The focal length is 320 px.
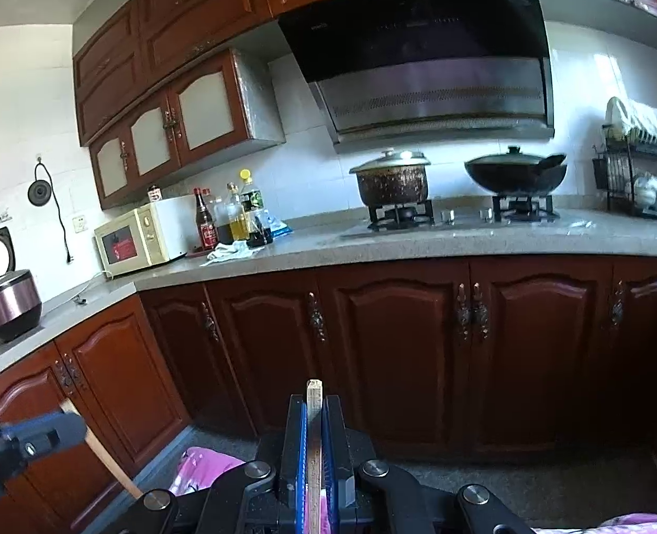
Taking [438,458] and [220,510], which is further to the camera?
[438,458]

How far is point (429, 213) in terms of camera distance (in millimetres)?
985

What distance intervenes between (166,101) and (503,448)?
1.837m

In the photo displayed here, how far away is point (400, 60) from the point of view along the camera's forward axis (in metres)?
0.941

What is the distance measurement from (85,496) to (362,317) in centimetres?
120.1

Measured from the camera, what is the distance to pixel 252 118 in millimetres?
1109

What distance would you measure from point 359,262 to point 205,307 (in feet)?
1.815

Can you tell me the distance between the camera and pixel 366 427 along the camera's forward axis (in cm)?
95.7

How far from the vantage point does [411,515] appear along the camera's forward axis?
5.5cm

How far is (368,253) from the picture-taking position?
2.558 feet

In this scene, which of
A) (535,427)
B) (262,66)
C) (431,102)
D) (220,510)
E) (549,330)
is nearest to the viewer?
(220,510)

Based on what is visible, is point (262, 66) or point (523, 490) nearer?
point (523, 490)

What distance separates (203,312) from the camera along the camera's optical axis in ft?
3.406

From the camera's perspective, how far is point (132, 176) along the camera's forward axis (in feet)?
4.358

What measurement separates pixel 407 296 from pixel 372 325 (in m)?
0.130

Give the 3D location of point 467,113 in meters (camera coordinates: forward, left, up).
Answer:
(1.029, -0.515, 0.590)

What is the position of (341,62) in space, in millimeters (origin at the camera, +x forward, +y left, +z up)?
(982, -57, 734)

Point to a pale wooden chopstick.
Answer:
(314, 476)
